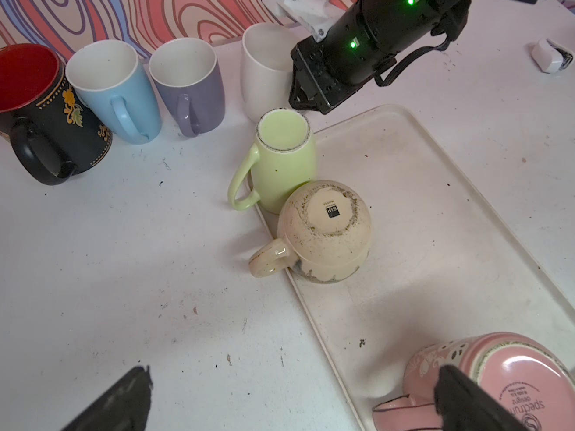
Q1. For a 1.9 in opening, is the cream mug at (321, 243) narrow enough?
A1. no

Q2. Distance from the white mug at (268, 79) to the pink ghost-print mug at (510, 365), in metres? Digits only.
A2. 0.351

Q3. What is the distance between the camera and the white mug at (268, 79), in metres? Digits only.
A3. 0.361

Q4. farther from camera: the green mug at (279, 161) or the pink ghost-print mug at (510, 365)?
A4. green mug

